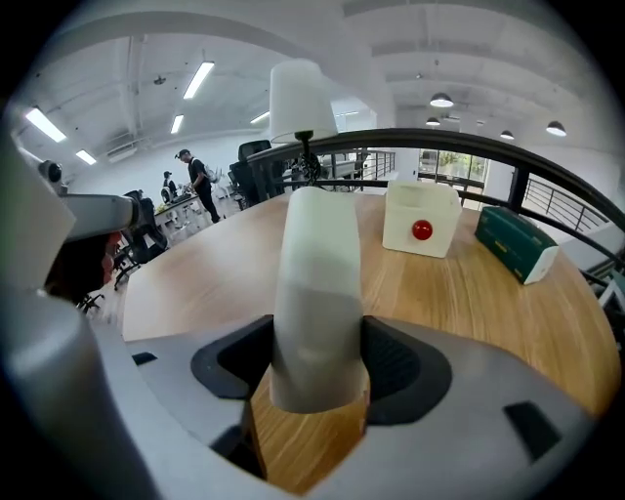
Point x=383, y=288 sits 18.2 cm from the camera.
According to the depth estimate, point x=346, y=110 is 364.0 cm from the camera.
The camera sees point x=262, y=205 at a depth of 62.3 cm.
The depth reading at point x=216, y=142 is 399.7 cm.
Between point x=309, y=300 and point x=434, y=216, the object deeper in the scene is point x=434, y=216.
